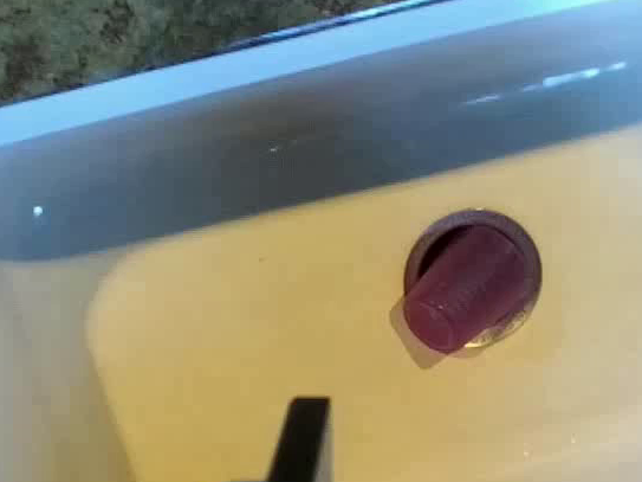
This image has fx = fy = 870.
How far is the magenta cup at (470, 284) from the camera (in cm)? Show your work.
Actual size ≈ 10.5 cm
Edges: (418, 338), (513, 242)
Size in the image = sqrt((513 - 418)^2 + (338 - 242)^2) = 135 px
Depth = focal length * actual size / size in the image = 870 * 10.5 / 135 = 67.7 cm
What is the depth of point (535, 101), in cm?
65.5
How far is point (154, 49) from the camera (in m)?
0.40
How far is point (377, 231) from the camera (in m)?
0.67
